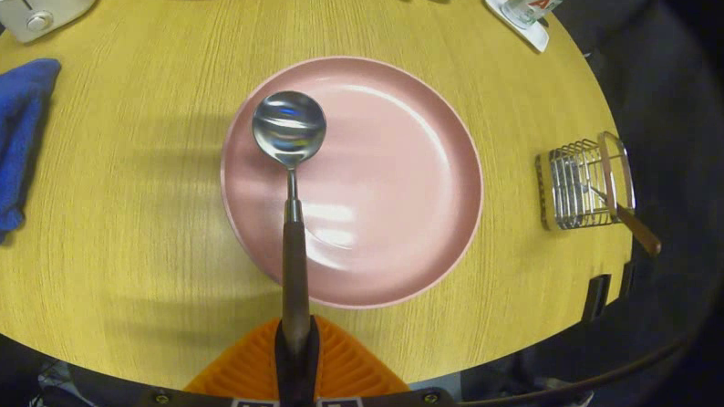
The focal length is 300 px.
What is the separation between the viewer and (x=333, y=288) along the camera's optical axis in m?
0.200

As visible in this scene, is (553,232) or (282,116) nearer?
(282,116)

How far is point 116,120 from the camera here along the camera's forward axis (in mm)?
175

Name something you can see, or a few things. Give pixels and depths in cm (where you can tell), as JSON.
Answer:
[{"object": "brown-handled utensil", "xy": [626, 215]}, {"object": "pink plate", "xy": [385, 174], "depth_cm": 23.6}, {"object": "wire cutlery holder", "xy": [581, 183]}, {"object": "metal spoon", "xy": [290, 138], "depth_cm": 15.8}, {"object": "coaster", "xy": [537, 35]}]

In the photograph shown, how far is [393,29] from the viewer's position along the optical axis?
0.929 feet

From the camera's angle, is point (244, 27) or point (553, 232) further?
point (553, 232)

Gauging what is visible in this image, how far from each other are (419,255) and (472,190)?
79mm

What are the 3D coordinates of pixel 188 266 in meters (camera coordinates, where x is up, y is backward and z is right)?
(-0.052, -0.180, -0.120)

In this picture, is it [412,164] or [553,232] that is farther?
[553,232]

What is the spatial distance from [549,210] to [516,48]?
11.39 inches

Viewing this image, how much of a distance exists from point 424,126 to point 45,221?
34.3cm

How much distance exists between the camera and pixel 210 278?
0.184 metres

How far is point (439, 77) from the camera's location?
0.943ft

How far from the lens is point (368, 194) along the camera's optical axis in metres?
0.229

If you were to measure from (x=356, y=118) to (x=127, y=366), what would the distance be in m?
0.298

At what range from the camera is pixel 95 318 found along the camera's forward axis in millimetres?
144

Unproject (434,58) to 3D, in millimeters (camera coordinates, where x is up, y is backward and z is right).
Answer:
(181, -292, 89)

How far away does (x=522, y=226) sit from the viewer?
290 mm
